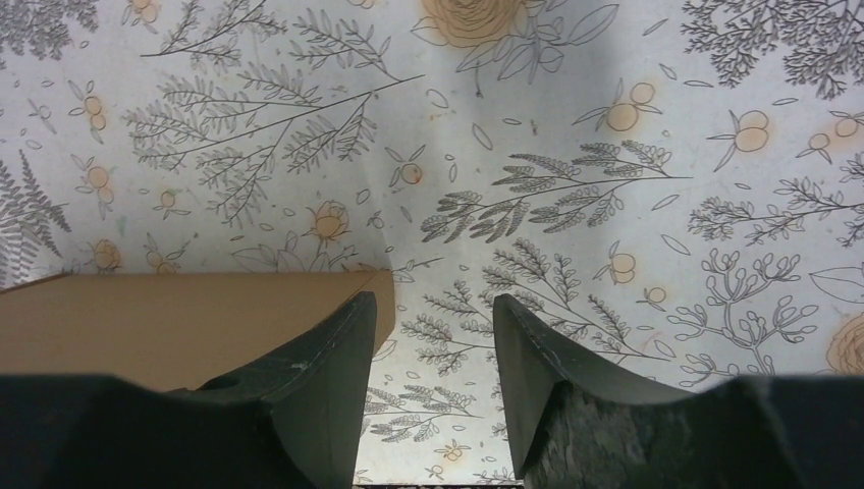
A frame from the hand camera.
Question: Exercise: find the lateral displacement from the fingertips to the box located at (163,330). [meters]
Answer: I'd say 0.104 meters to the left.

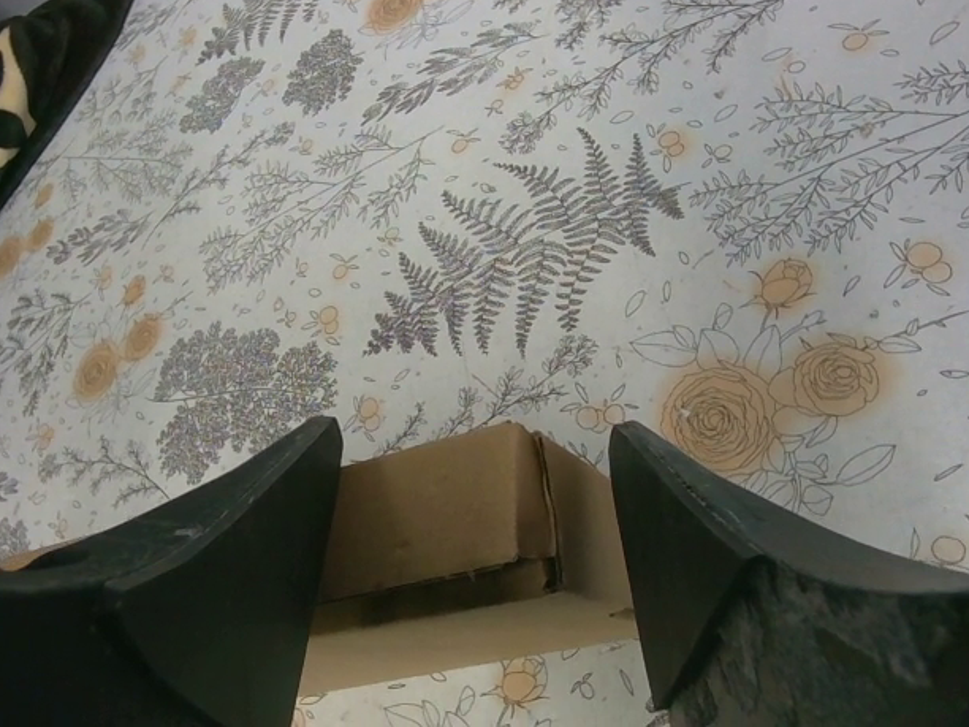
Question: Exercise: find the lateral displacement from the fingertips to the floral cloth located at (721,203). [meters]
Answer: I'd say 0.097 meters to the right.

